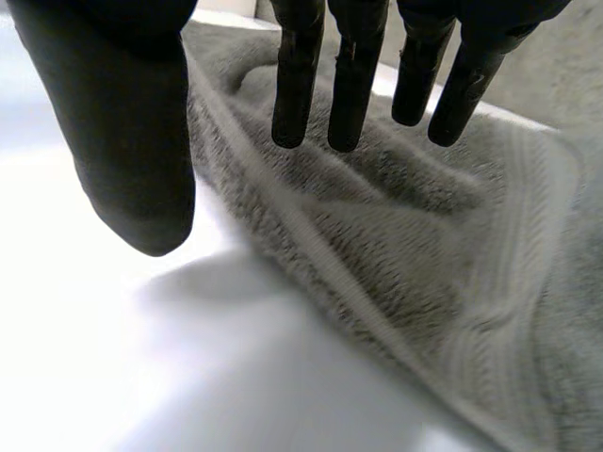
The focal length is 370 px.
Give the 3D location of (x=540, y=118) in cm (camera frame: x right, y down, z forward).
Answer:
(37.7, -16.3, 57.3)

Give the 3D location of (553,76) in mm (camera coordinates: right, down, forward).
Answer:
(381, -219, 549)

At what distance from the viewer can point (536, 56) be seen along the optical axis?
1.824 feet

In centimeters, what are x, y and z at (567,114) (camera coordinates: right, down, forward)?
(40.3, -16.2, 55.0)

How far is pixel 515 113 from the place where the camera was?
595mm

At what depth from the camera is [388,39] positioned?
704 millimetres

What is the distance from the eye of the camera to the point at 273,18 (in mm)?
881

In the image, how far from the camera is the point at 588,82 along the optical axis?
524 millimetres

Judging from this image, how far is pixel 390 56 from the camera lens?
0.712 meters

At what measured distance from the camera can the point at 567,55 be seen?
1.743 feet

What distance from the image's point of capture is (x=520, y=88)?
58.1 centimetres

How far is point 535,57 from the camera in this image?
1.829 feet
